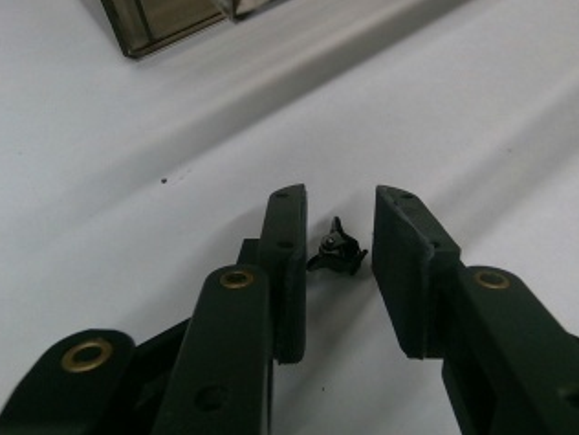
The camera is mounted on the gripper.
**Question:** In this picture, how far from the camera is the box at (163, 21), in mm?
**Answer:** 127 millimetres.

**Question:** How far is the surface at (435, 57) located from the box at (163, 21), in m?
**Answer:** 0.094 metres.

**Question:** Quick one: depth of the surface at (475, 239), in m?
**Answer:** 0.117 metres.

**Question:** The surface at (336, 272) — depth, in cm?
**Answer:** 10.3 centimetres.

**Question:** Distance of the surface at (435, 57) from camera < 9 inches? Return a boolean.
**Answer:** True

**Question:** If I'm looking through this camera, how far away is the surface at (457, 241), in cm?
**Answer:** 11.6 centimetres.

